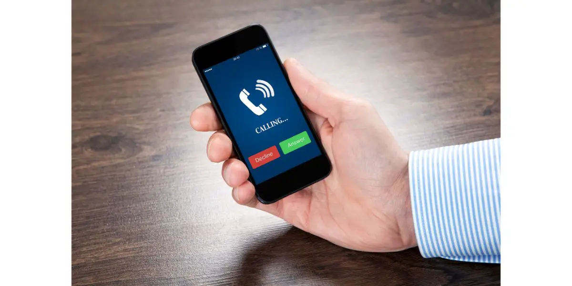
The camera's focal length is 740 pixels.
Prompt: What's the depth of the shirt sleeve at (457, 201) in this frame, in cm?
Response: ~49.7 centimeters

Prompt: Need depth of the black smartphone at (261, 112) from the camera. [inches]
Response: ~20.5 inches

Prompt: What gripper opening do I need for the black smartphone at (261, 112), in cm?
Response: ~5.5 centimeters

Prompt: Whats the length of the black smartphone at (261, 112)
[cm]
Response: ~12.0 centimeters

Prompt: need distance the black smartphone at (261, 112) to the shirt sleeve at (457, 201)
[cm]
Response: ~14.8 centimeters

